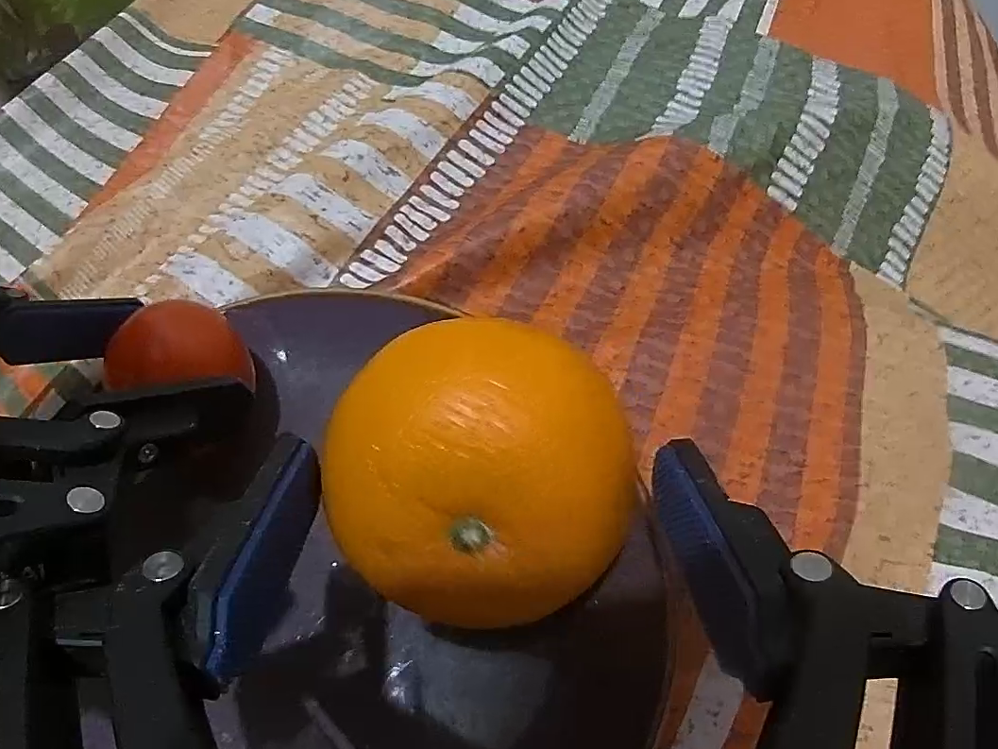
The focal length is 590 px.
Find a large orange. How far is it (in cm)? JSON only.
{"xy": [482, 473], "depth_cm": 8.8}
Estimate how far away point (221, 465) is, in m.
0.156
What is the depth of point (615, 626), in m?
0.118
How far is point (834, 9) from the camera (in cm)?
28.3
